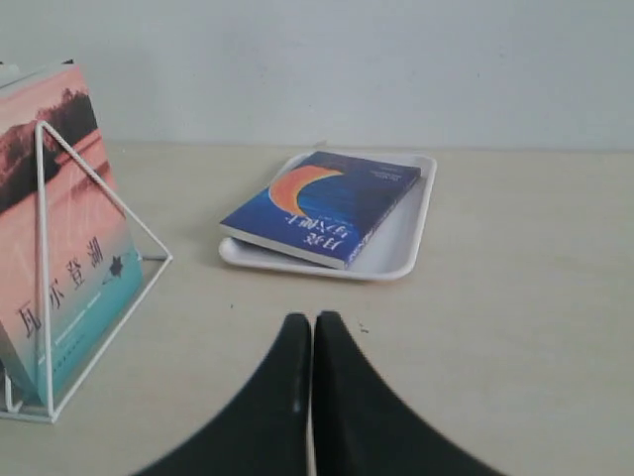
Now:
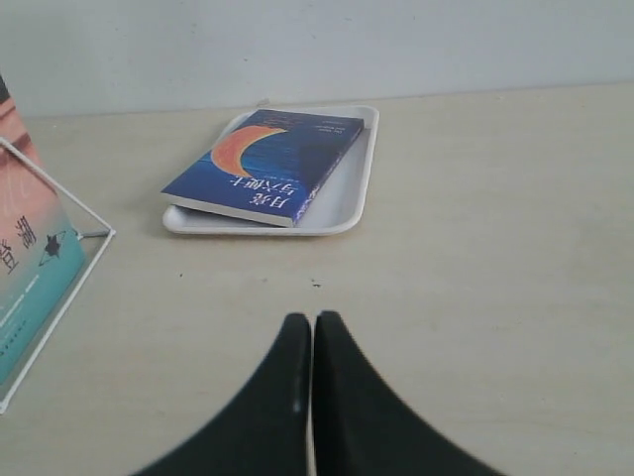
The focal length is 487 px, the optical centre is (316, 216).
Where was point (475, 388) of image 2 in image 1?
[526, 459]
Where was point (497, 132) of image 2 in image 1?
[558, 192]
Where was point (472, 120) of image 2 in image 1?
[532, 178]
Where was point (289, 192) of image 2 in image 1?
[343, 235]
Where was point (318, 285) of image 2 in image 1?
[366, 330]
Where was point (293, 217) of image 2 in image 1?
[345, 260]
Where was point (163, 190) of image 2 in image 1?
[222, 222]
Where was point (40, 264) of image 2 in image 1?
[103, 282]
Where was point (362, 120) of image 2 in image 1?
[418, 169]
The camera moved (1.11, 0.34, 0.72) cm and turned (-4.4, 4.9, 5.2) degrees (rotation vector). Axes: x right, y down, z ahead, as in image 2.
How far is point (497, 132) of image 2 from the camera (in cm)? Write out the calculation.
Same point in image 1: (558, 192)
Lens distortion: small
With the camera's turn undone = (558, 192) rotated by (4.4, -4.9, -5.2) degrees = (505, 137)
Disparity in x = 505 - 497 = 8 px, too small to triangulate
Estimated depth: about 54.0 cm
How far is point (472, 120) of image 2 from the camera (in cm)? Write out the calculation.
Same point in image 1: (532, 178)
Lens distortion: small
With the camera's turn undone = (532, 178) rotated by (4.4, -4.9, -5.2) degrees = (480, 125)
Disparity in x = 480 - 472 = 8 px, too small to triangulate
Estimated depth: about 57.1 cm
